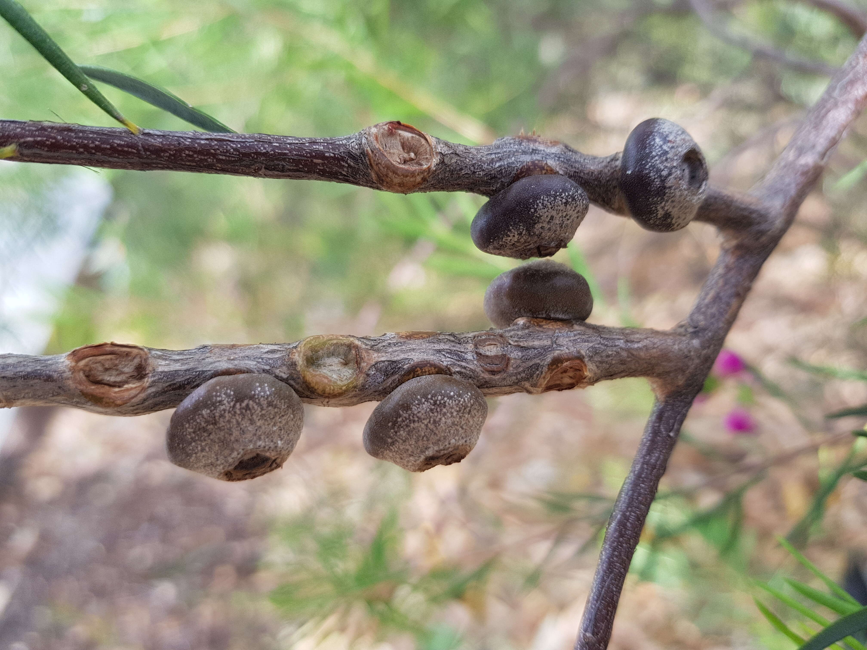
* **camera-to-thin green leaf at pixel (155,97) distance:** 55 millimeters
